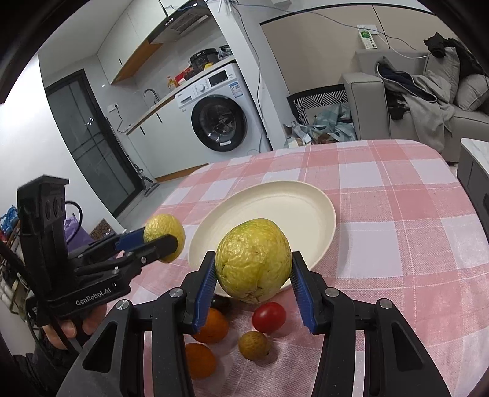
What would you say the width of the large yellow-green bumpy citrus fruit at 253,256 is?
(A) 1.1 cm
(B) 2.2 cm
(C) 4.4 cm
(C) 4.4 cm
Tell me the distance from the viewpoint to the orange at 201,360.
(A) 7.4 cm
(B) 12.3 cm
(B) 12.3 cm
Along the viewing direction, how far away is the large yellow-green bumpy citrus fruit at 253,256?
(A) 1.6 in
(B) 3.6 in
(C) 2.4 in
(B) 3.6 in
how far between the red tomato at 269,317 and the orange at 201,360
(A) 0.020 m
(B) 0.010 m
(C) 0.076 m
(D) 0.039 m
(C) 0.076 m
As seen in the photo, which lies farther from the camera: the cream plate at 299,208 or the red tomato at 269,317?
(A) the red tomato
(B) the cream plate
(B) the cream plate
